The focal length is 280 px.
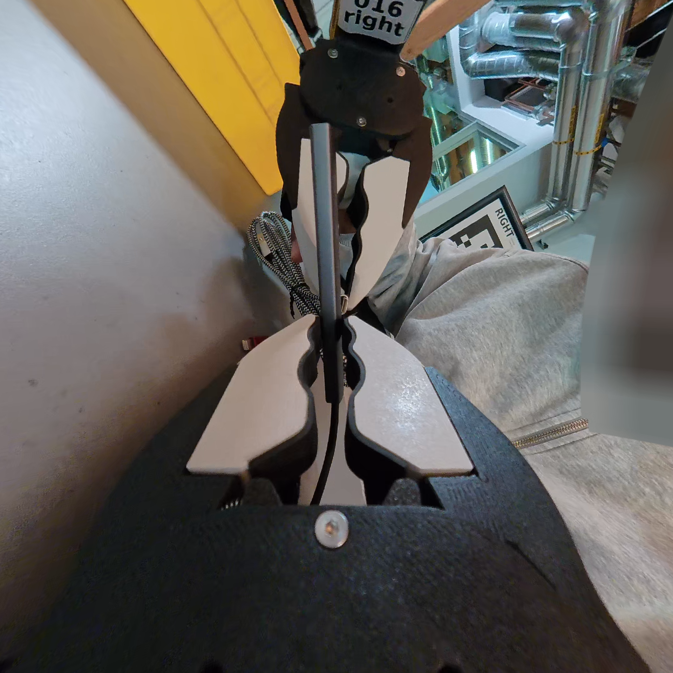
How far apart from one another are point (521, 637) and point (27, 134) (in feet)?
0.644

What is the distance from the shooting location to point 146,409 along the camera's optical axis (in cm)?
10.2

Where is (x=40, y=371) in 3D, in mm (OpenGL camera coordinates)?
(-84, -10, -80)

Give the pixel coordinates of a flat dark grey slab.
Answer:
(325, 233)

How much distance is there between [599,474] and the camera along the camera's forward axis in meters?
0.236

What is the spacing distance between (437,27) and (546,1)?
0.711 m

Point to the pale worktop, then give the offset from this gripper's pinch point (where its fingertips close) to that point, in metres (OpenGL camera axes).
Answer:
(91, 255), offset (-0.092, 0.022, 0.036)

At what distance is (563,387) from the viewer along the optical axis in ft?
0.904

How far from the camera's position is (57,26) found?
0.145 metres

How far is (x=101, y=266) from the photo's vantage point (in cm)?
11.0

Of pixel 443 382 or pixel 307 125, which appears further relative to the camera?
pixel 307 125

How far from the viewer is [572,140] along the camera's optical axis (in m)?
2.358

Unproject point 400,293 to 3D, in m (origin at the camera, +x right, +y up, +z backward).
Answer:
(0.096, 0.064, -0.423)

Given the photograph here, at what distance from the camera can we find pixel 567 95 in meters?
2.134

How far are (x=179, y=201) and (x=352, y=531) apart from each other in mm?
200

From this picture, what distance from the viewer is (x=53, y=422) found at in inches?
3.06

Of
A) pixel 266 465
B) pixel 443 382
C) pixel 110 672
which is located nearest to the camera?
pixel 110 672

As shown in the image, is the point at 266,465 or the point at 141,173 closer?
the point at 266,465

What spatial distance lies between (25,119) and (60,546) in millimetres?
149
